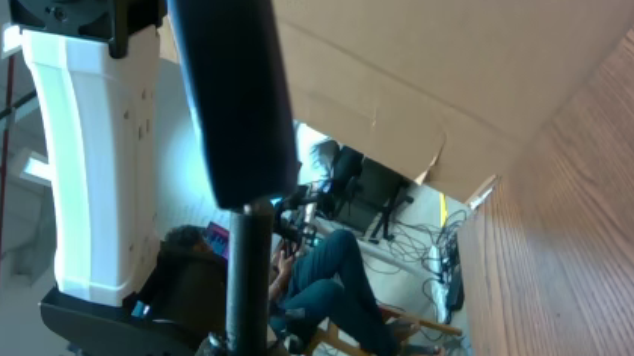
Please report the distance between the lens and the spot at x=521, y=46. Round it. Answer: 0.77 m
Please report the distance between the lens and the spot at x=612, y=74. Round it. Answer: 0.74 m
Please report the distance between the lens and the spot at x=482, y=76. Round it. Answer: 0.80 m
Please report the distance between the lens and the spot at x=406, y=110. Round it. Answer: 0.85 m
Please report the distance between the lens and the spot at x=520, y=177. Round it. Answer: 0.85 m
